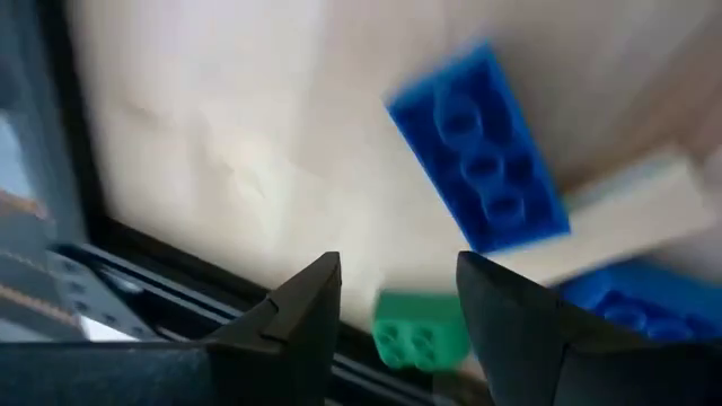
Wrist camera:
Q: Please compare the green block near <423, 331> and the blue block near <480, 148> and say which is nearer to the camera.
A: The blue block
Q: How far off is the spot at pixel <322, 94> from whoever took this picture?
A: 14 centimeters
Q: The plain wood bar near <632, 214> is how far from the camera?
A: 12 centimeters
Q: Determine the distance from the green block near <423, 331> to the blue block near <480, 148>.
A: 10 centimeters
Q: In terms of depth, which comes first from the camera: the spot at pixel <146, 104> or the spot at pixel <548, 230>?
A: The spot at pixel <548, 230>
Q: Need depth of the spot at pixel <625, 184> from the camera.
A: 11 centimeters
